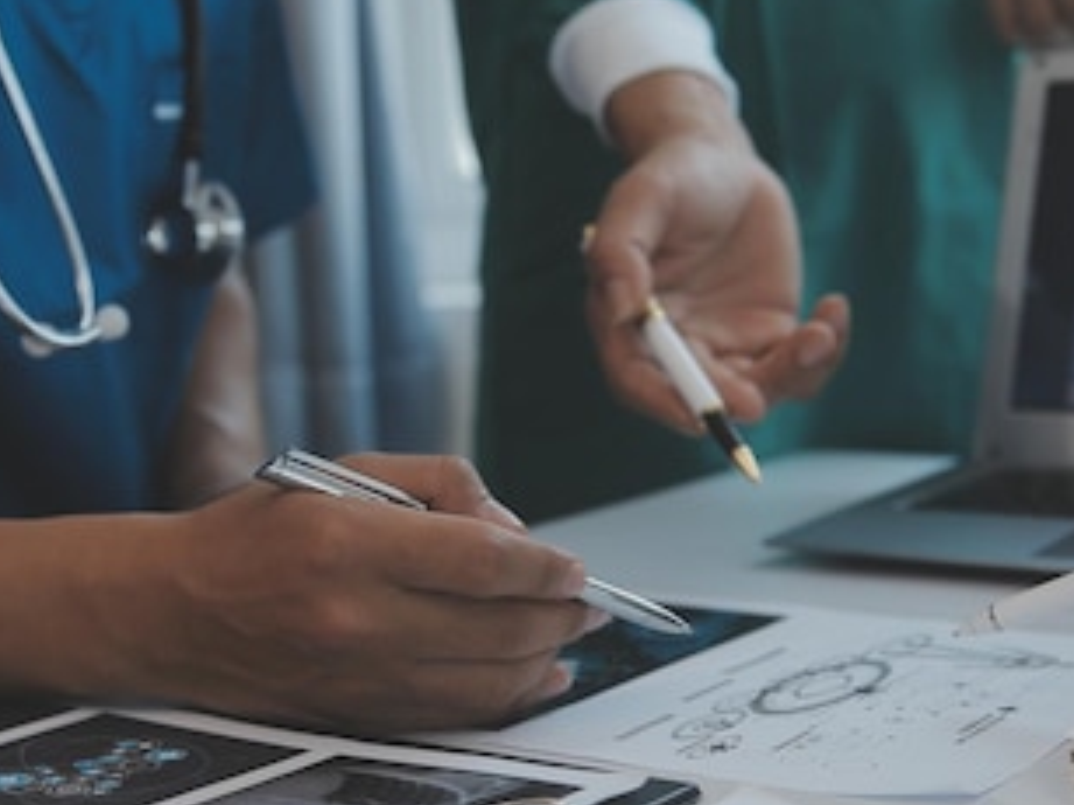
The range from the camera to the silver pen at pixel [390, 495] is 82.1 cm.
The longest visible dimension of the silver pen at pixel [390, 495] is 12.3 cm.
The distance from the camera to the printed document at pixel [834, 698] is 85.0 cm.
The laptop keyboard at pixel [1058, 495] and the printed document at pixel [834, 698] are 33.1 cm apart.
